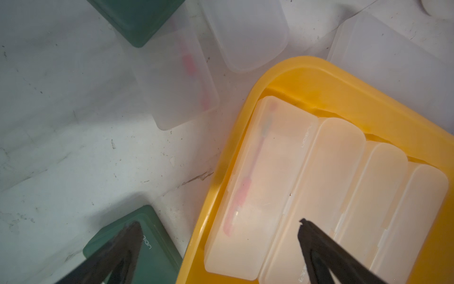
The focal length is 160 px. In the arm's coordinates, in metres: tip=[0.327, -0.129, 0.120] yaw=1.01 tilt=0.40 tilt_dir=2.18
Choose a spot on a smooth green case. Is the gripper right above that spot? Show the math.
Smooth green case: pixel (159, 259)
Where the gripper would land: (210, 175)
Error right in the picture ≈ -0.057 m
Error up in the picture ≈ -0.078 m
Picture right, in the arm's axes = (cos(yaw), sin(yaw)) = (cos(1.01), sin(1.01)) = (0.532, 0.847)
Picture up, in the arm's axes = (-sin(yaw), cos(yaw)) = (-0.847, 0.532)
Move = error right × picture right + error up × picture up = -0.057 × (0.532, 0.847) + (-0.078) × (-0.847, 0.532) = (0.036, -0.090) m
Target = tip + move = (0.327, -0.129) + (0.036, -0.090) = (0.363, -0.219) m
Length of the move = √(0.036² + (-0.090)²) = 0.097 m
Lined up (within 0.02 m)? 0.097 ≥ 0.02, so no
